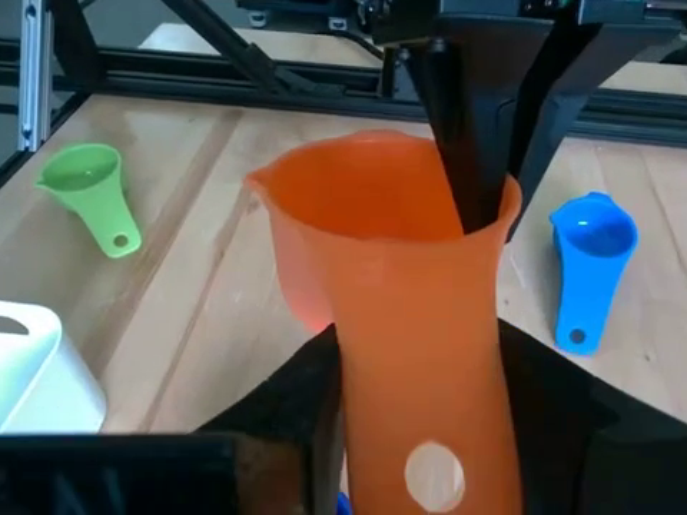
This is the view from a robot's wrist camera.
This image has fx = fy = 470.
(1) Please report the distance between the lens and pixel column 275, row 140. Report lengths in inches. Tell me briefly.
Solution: From where the picture was taken, pixel column 275, row 140 is about 19.0 inches away.
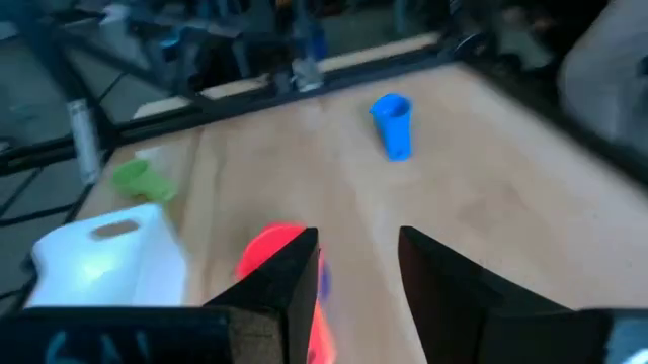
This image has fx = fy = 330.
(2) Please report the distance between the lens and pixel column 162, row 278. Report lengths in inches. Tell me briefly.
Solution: From where the picture was taken, pixel column 162, row 278 is about 12.7 inches away.
